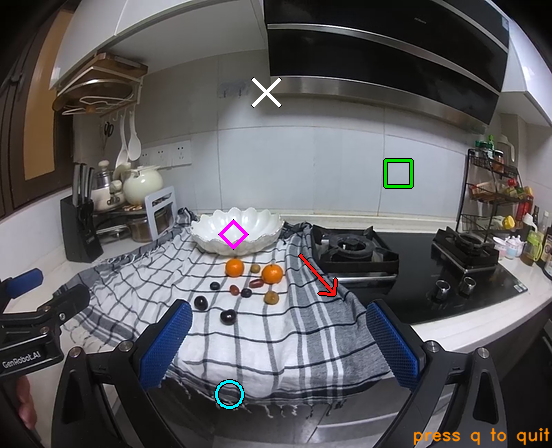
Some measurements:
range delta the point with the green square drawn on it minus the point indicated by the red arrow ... 297 mm
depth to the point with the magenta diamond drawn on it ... 693 mm
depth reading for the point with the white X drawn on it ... 601 mm
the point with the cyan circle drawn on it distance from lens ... 272 mm
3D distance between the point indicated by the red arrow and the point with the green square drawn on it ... 573 mm
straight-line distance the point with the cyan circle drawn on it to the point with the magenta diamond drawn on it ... 504 mm
